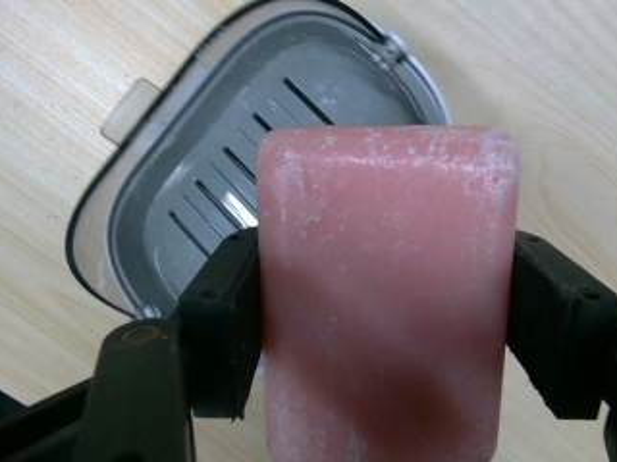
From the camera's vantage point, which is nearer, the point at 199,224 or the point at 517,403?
the point at 199,224

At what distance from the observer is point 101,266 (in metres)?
0.15

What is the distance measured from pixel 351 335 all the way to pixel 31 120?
178 mm

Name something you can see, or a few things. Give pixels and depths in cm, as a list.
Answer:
- grey slotted soap dish (176, 181): 16.2 cm
- pink soap bar (384, 289): 7.4 cm

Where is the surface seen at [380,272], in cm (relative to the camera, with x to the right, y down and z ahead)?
(1.3, 0.7, 7.3)

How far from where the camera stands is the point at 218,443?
0.737ft

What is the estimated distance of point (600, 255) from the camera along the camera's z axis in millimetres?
179

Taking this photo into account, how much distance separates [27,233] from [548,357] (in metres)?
0.21

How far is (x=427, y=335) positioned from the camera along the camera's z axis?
7.5cm

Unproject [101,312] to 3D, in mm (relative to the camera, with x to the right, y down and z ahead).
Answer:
(-99, 39, 209)

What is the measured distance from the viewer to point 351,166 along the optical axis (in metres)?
0.07

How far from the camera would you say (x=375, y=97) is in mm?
139

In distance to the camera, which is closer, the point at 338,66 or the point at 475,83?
the point at 338,66

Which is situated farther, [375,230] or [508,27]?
[508,27]

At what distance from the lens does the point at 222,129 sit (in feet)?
0.51

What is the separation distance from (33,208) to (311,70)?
0.14 meters

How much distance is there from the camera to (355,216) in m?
0.07

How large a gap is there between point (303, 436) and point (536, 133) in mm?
154
